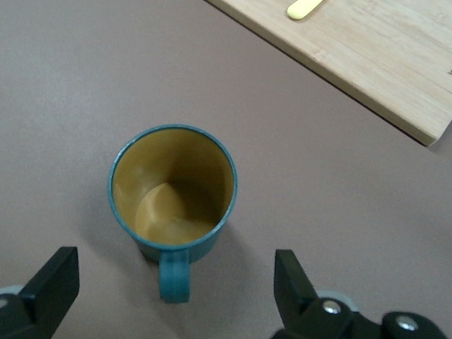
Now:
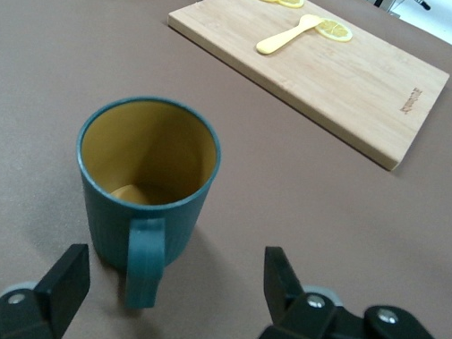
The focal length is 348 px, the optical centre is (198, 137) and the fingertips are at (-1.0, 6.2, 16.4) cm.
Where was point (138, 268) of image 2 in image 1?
[168, 290]
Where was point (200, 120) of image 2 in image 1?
[215, 143]
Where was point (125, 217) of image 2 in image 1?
[155, 249]
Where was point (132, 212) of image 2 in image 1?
[160, 249]
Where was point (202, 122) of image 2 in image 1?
[218, 145]
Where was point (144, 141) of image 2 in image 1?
[171, 154]
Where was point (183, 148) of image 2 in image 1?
[207, 161]
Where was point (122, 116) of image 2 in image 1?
[147, 143]
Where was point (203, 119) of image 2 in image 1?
[219, 143]
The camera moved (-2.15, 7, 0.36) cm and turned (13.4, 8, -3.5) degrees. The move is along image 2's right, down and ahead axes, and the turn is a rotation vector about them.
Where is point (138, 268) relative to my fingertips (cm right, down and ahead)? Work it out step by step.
Same point in image 1: (168, 290)
Lens distortion: small
Without the rotation = (168, 290) rotated by (-13.4, -8, 3.5) degrees = (96, 402)
Shift in y = 402 − 268 = 134 px
Pixels from centre = 402 − 137 = 265 px
Depth = (focal length × move down − pixels from centre × move ahead) / shift = (348 × 7 − 265 × 0.36) / 134 = (2436 − 95.4) / 134 = 2340.6 / 134 = 17.5 cm
Right of the camera = (x − centre x) × depth / focal length = (138 − 198) × 17.5 / 348 = -3.0 cm
Down from the camera = (y − centre y) × depth / focal length = (268 − 137) × 17.5 / 348 = 6.6 cm
Offset = (right, down, depth) − fingertips = (-3.0, 6.6, 17.5) − (-1.0, 6.2, 16.4) = (-2.0, 0.4, 1.1) cm
Between the fingers? maybe
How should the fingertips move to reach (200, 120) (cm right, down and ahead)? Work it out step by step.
Same point in image 1: (215, 143)
Lens distortion: small
Without the rotation = (215, 143) rotated by (-13.4, -8, 3.5) degrees = (163, 226)
Shift in y = 226 − 120 = 106 px
Pixels from centre = 226 − 137 = 89 px
Depth = (focal length × move down − pixels from centre × move ahead) / shift = (348 × 7 − 89 × 0.36) / 106 = (2436 − 32.04) / 106 = 2403.96 / 106 = 22.7 cm
Right of the camera = (x − centre x) × depth / focal length = (200 − 198) × 22.7 / 348 = 0.1 cm
Down from the camera = (y − centre y) × depth / focal length = (120 − 137) × 22.7 / 348 = -1.1 cm
Offset = (right, down, depth) − fingertips = (0.1, -1.1, 22.7) − (-1.0, 6.2, 16.4) = (1.1, -7.3, 6.3) cm
Between the fingers? no
